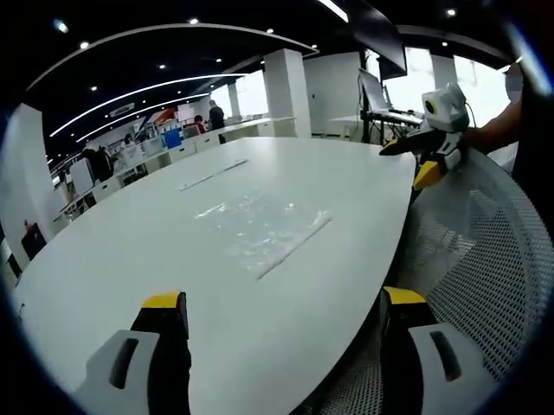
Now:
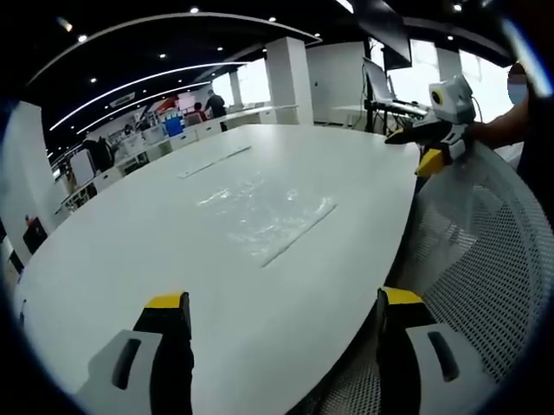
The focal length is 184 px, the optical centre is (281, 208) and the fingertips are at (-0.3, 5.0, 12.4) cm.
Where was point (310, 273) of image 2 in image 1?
[305, 285]
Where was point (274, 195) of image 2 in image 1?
[271, 209]
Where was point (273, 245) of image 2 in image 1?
[268, 258]
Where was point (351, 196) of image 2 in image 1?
[346, 209]
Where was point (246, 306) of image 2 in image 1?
[242, 316]
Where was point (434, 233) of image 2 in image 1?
[430, 242]
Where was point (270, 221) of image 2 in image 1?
[266, 235]
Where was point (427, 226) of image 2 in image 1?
[423, 235]
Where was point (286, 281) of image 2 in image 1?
[282, 293]
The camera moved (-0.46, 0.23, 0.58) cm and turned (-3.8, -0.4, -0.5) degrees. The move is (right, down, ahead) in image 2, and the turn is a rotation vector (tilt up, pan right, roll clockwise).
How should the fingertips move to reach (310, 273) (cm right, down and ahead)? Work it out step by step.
Same point in image 1: (305, 285)
Lens distortion: small
Corrected for the turn = (305, 285) rotated by (3.8, 0.4, 0.5) degrees = (305, 271)
Disparity in x = 305 - 310 = -5 px, too small to triangulate
Depth: about 20.5 cm
Right of the camera: about 3.3 cm
Down from the camera: about 7.7 cm
Offset = (right, down, depth) - fingertips = (3.3, 7.7, 20.5) - (-0.3, 5.0, 12.4) = (3.6, 2.7, 8.1) cm
Between the fingers? no
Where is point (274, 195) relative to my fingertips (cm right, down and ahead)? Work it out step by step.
Same point in image 1: (271, 209)
Lens distortion: small
Corrected for the turn = (271, 209) rotated by (3.8, 0.4, 0.5) degrees = (272, 197)
Disparity in x = 272 - 274 = -2 px, too small to triangulate
Depth: about 36.3 cm
Right of the camera = (x - centre x) * depth / focal length = (274 - 281) * 36.3 / 184 = -1.4 cm
Down from the camera = (y - centre y) * depth / focal length = (195 - 208) * 36.3 / 184 = -2.6 cm
Offset = (right, down, depth) - fingertips = (-1.4, -2.6, 36.3) - (-0.3, 5.0, 12.4) = (-1.1, -7.6, 23.9) cm
Between the fingers? no
